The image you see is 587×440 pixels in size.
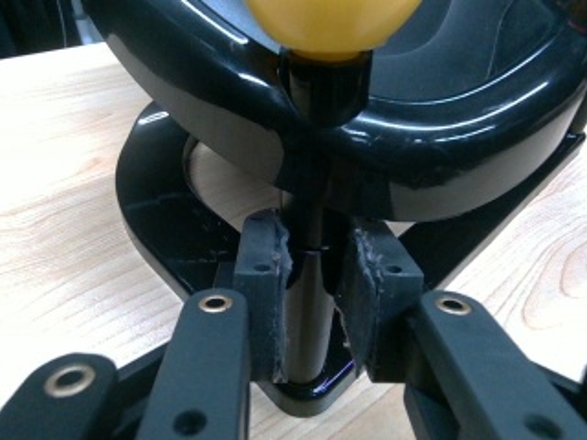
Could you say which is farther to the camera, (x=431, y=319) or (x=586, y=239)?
(x=586, y=239)

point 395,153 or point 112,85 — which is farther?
point 112,85

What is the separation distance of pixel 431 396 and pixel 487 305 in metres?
0.127

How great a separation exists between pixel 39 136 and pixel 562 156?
1.139ft

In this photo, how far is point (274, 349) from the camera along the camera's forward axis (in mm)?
79

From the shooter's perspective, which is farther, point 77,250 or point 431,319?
point 77,250

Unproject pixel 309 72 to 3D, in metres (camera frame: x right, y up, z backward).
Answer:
(0.002, 0.024, -0.066)

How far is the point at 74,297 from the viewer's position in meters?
0.171

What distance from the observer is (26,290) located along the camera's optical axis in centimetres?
17.2

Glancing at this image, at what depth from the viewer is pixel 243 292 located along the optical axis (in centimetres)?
7.7

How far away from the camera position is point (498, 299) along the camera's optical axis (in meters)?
0.180

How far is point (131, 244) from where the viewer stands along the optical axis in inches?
7.74

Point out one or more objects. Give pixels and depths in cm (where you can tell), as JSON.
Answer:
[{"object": "yellow ball", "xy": [332, 24]}, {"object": "black stem", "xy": [310, 310], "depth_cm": 9.9}]

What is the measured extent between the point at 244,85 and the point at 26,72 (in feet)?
1.264

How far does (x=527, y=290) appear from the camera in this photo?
0.608ft

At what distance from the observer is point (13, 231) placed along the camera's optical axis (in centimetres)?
19.9

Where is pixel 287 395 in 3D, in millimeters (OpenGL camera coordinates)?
(-2, -52, -118)

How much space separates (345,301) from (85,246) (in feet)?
0.504
